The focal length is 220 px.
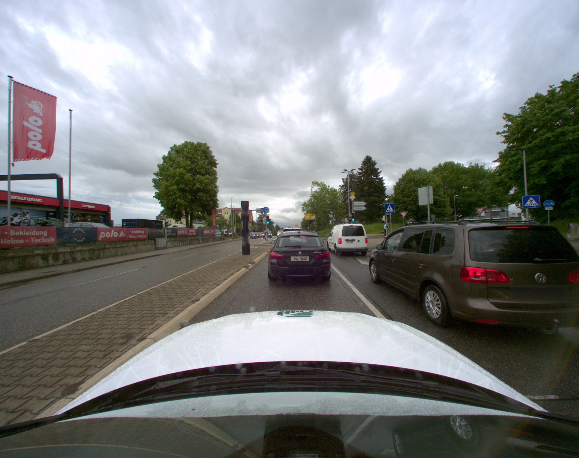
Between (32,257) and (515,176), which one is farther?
(515,176)

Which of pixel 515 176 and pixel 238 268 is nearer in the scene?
pixel 238 268

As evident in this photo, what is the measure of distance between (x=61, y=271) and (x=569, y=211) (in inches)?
1759

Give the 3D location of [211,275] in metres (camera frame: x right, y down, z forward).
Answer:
(-2.37, 1.40, 6.73)

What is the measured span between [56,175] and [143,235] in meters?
20.2

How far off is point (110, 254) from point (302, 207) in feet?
151

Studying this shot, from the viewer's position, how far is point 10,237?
10037 millimetres

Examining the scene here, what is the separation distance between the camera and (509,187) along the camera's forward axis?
3077cm

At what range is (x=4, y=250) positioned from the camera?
397 inches

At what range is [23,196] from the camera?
24.1 m

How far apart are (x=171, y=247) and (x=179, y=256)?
9073 millimetres

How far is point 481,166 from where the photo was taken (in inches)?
2384

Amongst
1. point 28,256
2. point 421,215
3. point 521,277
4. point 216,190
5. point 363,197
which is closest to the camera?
point 521,277

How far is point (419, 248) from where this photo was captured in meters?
3.95

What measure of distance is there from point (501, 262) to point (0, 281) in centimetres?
1442

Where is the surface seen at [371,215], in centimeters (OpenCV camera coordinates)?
(2235, -375, 5950)

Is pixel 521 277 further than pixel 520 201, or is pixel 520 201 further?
pixel 520 201

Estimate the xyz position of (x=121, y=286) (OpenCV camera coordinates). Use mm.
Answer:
(-4909, 1660, 6505)

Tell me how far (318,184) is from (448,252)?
52988 millimetres

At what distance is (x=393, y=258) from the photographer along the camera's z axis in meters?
4.76

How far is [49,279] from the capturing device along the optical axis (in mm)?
8705

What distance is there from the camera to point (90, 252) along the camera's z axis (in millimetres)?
13690

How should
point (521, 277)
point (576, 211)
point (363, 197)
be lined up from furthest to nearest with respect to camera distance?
point (363, 197) → point (576, 211) → point (521, 277)
